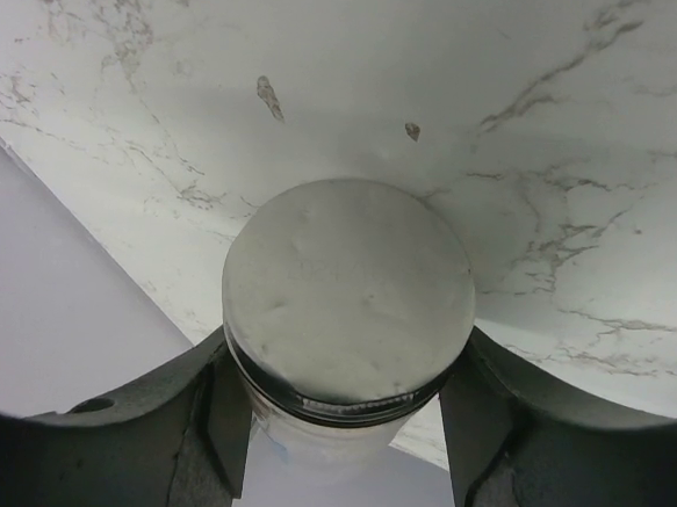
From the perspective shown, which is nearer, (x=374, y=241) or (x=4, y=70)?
(x=374, y=241)

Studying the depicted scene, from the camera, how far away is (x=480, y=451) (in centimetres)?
8.9

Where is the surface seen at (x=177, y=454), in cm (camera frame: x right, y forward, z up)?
(-2.5, 7.1, -3.1)

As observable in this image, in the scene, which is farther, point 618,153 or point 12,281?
point 12,281

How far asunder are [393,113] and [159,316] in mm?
292

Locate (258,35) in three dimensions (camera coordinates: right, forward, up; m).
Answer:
(-0.018, 0.101, 0.048)

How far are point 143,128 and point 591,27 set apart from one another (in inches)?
5.26

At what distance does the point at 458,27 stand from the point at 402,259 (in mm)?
50

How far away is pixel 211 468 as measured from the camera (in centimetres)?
8.7

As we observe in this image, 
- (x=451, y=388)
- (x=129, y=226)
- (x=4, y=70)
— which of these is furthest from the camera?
(x=129, y=226)

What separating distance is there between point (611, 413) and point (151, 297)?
0.994 feet

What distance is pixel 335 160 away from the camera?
4.76 inches

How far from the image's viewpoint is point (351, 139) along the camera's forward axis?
4.43 inches

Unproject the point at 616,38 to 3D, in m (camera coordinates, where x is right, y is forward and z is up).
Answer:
(0.043, 0.068, 0.033)

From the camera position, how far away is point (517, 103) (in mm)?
84

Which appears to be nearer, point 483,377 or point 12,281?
point 483,377

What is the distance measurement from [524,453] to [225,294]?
66 mm

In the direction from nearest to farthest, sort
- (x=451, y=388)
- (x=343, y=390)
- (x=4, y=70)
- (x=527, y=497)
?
(x=527, y=497) < (x=343, y=390) < (x=451, y=388) < (x=4, y=70)

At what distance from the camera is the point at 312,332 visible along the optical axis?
0.318ft

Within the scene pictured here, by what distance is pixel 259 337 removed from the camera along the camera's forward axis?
96mm

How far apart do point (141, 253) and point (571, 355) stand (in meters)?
0.217

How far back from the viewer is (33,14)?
0.439 feet

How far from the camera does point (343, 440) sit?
107 mm
